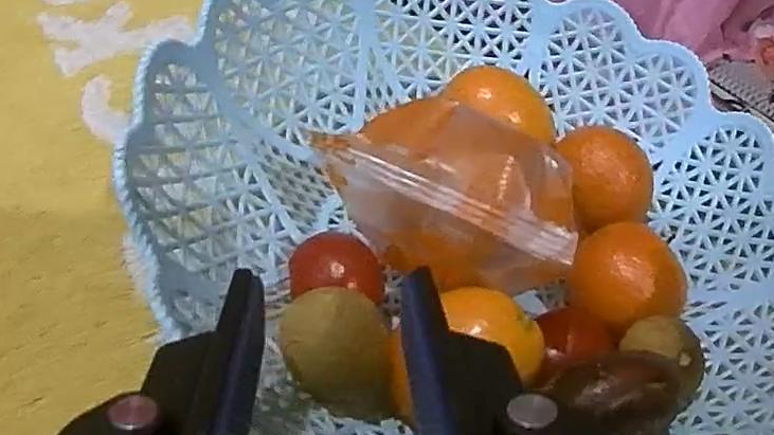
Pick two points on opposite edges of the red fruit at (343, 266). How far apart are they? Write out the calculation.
Real span ≈ 2.5 cm
Endpoints: (288, 264), (382, 269)
Span in pixels = sqrt((382 - 288)^2 + (269 - 264)^2) = 94 px
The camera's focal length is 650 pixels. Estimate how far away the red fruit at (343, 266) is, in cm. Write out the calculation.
Depth = focal length * real span / span in pixels = 650 * 2.5 / 94 = 17.3 cm
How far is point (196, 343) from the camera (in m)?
0.097
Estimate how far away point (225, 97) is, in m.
0.195
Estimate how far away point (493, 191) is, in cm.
15.0
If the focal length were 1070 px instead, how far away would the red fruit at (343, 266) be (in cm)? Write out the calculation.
Depth = focal length * real span / span in pixels = 1070 * 2.5 / 94 = 28.5 cm
